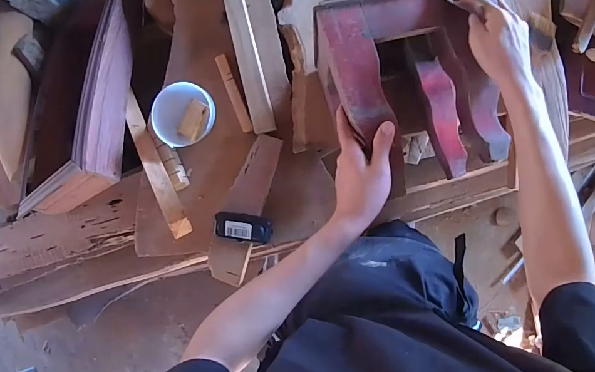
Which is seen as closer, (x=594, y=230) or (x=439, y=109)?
(x=439, y=109)

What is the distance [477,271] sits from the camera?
63.66 inches

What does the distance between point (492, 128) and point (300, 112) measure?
362mm

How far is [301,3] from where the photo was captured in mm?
747

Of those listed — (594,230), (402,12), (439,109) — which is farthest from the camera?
(594,230)

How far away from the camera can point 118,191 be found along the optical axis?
0.836 meters

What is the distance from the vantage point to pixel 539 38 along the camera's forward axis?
62.7 cm

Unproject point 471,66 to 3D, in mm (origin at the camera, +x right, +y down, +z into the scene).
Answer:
(233, -166, 470)

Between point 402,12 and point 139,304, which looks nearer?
point 402,12

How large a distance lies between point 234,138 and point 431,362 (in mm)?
562

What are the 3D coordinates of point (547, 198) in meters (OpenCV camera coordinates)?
(0.281, 0.014, 0.369)

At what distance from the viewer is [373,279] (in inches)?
21.53

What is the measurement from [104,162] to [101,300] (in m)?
0.721

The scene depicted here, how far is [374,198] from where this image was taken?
1.514 feet

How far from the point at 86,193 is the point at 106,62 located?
0.284 m

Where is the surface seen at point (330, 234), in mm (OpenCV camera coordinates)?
(40, 59, 473)

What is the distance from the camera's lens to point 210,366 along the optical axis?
386mm

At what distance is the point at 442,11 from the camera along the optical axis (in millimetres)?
469

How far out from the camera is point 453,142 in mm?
627

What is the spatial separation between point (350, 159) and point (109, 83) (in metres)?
0.576

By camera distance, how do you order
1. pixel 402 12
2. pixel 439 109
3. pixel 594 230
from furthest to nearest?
pixel 594 230
pixel 439 109
pixel 402 12

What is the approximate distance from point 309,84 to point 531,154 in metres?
0.452
